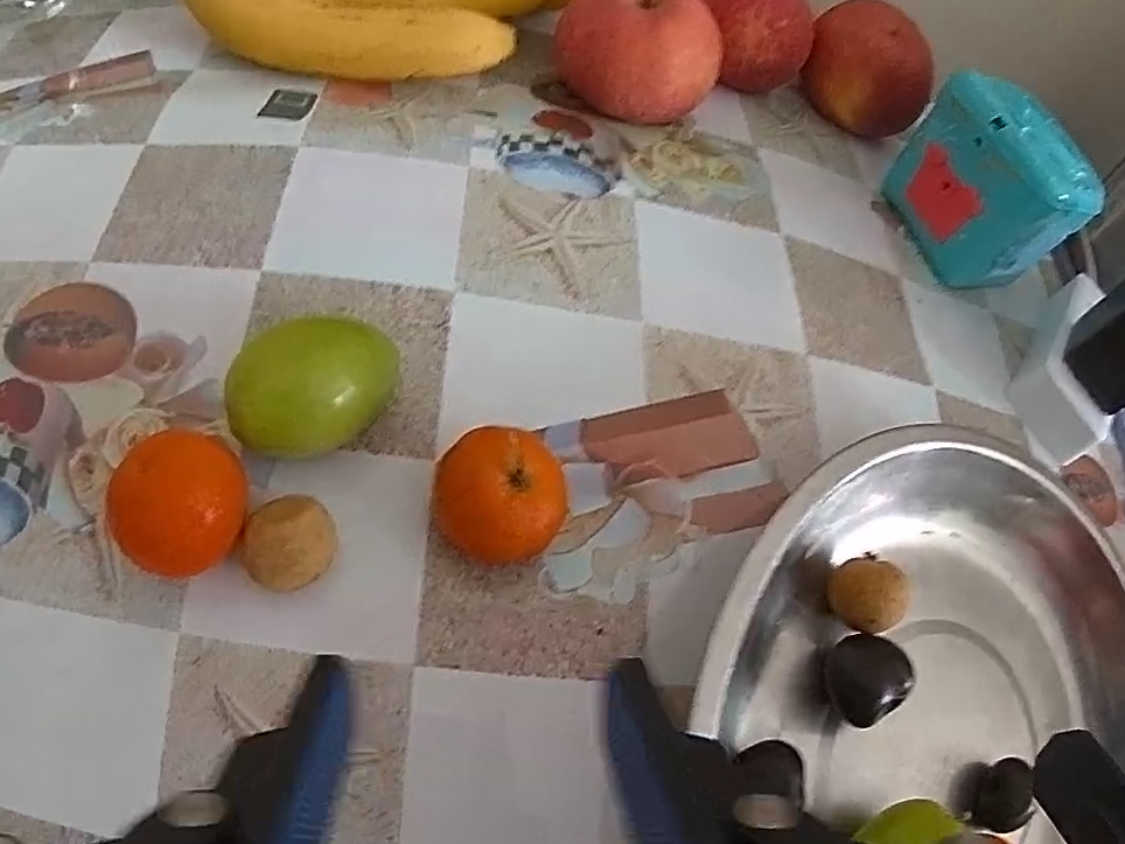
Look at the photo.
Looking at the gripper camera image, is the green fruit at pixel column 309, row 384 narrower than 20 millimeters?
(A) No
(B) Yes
(A) No

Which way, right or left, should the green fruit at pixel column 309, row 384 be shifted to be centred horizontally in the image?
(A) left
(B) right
(B) right

